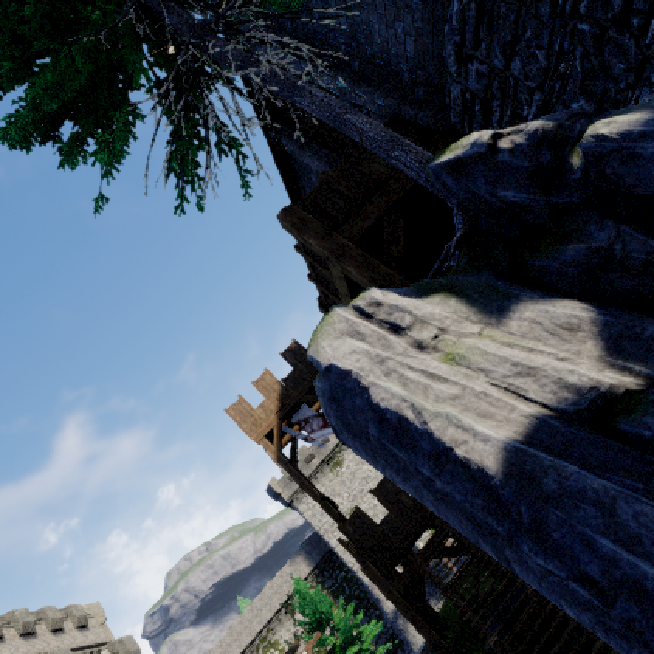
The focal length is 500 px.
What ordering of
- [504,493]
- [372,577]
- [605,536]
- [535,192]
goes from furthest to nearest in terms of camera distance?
[372,577] → [535,192] → [504,493] → [605,536]

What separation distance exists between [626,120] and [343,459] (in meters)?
56.9

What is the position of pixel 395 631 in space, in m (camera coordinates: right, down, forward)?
(6.71, 29.31, 49.49)

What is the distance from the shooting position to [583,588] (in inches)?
85.1

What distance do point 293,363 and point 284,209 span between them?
18.3 m

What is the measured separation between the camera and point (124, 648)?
116 feet

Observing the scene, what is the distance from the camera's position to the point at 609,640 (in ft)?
7.32

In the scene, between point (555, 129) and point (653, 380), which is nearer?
point (653, 380)

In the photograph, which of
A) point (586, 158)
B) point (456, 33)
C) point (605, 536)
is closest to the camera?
point (605, 536)

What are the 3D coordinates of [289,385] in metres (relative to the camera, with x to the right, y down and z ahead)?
(-1.90, 2.86, 25.21)

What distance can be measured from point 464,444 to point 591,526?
0.70 m

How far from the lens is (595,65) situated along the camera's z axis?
512 cm

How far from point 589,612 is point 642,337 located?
56.8 inches

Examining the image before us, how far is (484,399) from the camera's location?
9.50 ft

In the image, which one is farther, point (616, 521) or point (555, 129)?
point (555, 129)

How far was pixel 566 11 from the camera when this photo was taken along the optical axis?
4933mm

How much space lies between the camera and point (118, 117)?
5.92 meters

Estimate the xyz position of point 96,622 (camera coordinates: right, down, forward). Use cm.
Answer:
(-1918, 2450, 4275)

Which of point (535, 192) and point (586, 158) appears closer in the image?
point (586, 158)

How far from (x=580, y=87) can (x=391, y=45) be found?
12.2ft

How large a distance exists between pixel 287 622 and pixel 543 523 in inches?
2370

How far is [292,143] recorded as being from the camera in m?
12.7

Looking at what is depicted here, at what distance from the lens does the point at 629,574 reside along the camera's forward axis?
1999 mm
